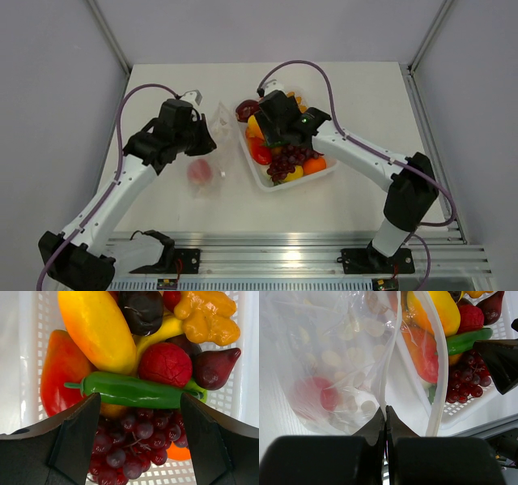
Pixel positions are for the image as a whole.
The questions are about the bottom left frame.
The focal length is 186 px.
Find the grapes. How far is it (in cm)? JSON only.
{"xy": [139, 445], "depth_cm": 20.7}
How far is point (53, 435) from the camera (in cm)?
7.2
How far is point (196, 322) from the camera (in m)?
0.225
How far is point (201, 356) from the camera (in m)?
0.240
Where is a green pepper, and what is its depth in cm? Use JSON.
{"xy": [125, 390], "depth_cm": 18.8}
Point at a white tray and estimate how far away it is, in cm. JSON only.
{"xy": [225, 400], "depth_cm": 25.7}
